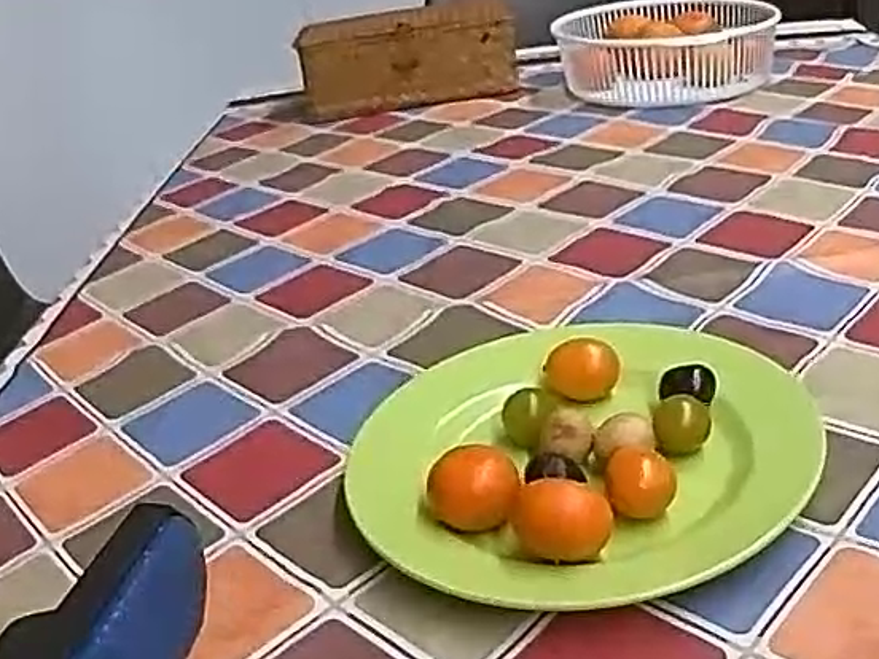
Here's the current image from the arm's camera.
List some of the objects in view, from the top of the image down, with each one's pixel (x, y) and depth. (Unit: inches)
- orange fruit: [578, 368]; 19.4 in
- green fruit: [682, 424]; 17.4 in
- brown round fruit: [566, 432]; 17.4 in
- green plate: [760, 467]; 16.7 in
- orange fruit: [639, 483]; 15.8 in
- orange fruit: [472, 489]; 15.7 in
- orange fruit: [554, 519]; 14.6 in

